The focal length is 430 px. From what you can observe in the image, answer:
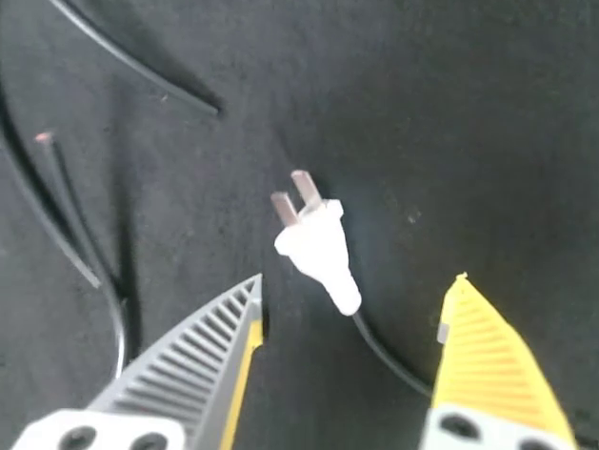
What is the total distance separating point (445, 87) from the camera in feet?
0.437

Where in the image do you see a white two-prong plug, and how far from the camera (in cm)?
(315, 246), 14.8 cm

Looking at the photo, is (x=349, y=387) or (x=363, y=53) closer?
(x=363, y=53)

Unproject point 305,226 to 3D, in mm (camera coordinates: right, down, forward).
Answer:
(2, 0, 145)

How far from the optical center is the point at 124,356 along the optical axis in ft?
0.525

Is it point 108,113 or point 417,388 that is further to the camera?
point 417,388

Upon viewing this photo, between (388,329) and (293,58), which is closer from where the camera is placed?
(293,58)

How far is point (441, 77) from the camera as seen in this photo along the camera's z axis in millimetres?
132

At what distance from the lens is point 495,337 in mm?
98

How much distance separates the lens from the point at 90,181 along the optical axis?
13.8 cm

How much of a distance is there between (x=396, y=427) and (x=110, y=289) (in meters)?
0.126

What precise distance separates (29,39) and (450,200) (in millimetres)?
139

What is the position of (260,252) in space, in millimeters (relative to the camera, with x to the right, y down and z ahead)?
(-14, 9, 150)

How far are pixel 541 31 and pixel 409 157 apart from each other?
0.169 feet

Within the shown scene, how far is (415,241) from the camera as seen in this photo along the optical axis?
15.1cm

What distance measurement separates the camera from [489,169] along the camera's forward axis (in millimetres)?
143

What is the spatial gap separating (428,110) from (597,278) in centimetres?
9.2

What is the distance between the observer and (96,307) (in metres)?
0.155
